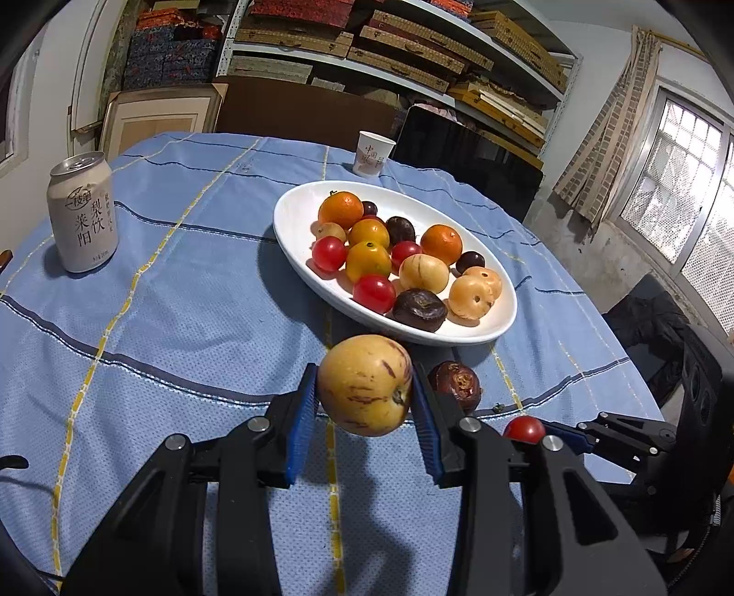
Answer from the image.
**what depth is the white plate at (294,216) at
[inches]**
10.0 in

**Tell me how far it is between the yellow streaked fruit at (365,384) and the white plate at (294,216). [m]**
0.205 m

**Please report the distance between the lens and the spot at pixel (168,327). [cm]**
15.3 cm

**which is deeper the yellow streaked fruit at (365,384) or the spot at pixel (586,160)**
The spot at pixel (586,160)

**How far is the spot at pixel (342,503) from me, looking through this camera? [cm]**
11.6 cm

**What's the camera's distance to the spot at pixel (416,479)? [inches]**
5.4 in

